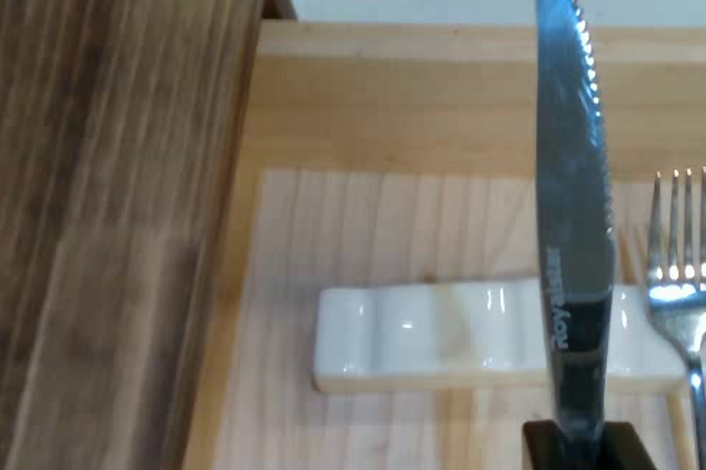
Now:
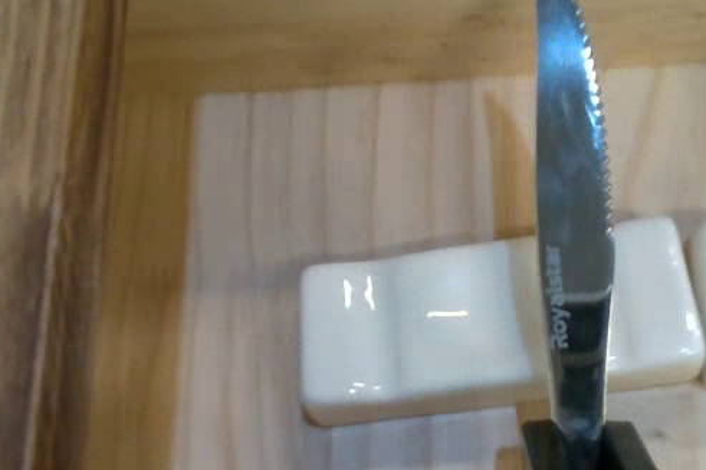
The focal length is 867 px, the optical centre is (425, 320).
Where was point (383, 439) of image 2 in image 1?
[362, 405]
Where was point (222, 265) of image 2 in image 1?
[267, 283]
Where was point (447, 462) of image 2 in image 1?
[402, 422]
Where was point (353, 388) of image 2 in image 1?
[346, 368]
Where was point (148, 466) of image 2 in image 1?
[208, 409]
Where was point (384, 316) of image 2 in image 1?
[371, 325]
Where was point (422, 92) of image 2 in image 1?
[411, 182]
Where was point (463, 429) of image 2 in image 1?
[415, 403]
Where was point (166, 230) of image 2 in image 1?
[232, 257]
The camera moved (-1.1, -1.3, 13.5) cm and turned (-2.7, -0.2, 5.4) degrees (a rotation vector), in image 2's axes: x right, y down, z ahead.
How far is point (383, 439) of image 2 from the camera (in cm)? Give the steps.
Same point in image 1: (362, 405)
Lens distortion: small
Corrected for the turn = (362, 405) rotated by (2.7, 0.2, -5.4) degrees = (372, 369)
Disparity in y = 369 − 439 = -70 px
Pixels from centre = 369 − 320 = 49 px
Depth = (focal length × move down − pixels from centre × move ahead) ÷ disparity = (867 × (-1.3) − 49 × 13.5) ÷ (-70) = (-1127.1 − 661.5) ÷ (-70) = -1788.6 ÷ (-70) = 25.6 cm
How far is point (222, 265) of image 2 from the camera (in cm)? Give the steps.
Same point in image 1: (267, 283)
Lens distortion: small
Corrected for the turn = (267, 283) rotated by (2.7, 0.2, -5.4) degrees = (265, 257)
Disparity in x = 265 − 222 = 43 px
Pixels from centre = 265 − 425 = -160 px
Depth = (focal length × move right − pixels from centre × move ahead) ÷ disparity = (867 × (-1.1) − (-160) × 13.5) ÷ 43 = (-953.7 − (-2160)) ÷ 43 = 1206.3 ÷ 43 = 28.1 cm
